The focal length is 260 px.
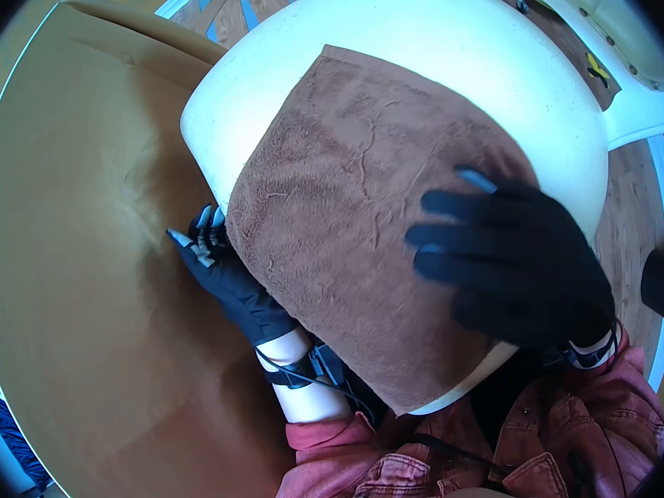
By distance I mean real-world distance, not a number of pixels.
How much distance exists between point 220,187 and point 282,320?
16.5cm

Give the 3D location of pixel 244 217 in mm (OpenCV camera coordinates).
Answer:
(-84, -31, 236)

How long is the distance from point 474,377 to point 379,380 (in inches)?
3.82

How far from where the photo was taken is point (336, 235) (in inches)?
8.25

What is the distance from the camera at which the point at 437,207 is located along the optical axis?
179 millimetres

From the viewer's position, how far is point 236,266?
0.871 ft

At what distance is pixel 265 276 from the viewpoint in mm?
252

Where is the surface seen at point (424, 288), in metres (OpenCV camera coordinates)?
(0.072, 0.031, 0.188)

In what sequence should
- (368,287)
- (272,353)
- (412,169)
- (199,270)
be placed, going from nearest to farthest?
(412,169) < (368,287) < (199,270) < (272,353)

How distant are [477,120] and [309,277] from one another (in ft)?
0.651

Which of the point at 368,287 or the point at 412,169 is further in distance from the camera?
the point at 368,287

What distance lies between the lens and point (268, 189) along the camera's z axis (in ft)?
0.709

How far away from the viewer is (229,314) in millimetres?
282

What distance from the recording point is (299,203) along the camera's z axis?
0.709 ft

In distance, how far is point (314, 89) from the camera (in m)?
0.200

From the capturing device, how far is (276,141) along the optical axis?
0.704ft

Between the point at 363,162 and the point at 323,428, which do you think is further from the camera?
the point at 323,428

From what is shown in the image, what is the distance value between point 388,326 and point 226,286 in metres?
0.171

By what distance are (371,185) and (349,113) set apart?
0.066 metres

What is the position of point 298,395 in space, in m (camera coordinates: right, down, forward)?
(-0.042, 0.185, 0.283)

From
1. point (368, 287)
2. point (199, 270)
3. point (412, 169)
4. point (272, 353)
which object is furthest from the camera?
point (272, 353)

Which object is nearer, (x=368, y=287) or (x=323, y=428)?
(x=368, y=287)

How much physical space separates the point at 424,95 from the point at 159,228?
333mm
